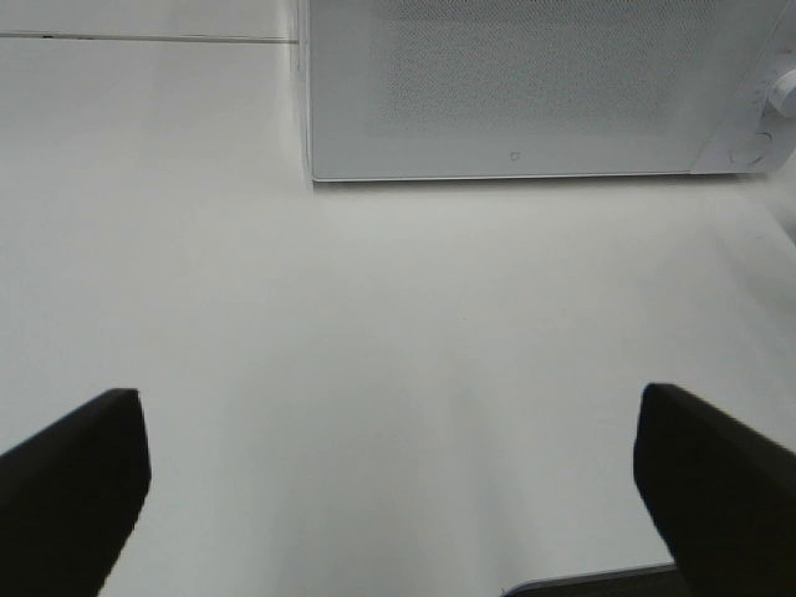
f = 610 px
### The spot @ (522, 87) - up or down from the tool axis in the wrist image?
up

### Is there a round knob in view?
Yes, there is a round knob at the upper right.

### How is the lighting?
The lighting is soft and fairly even, with faint reflections on the white surface.

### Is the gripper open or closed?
The gripper is open, with its two dark fingers wide apart.

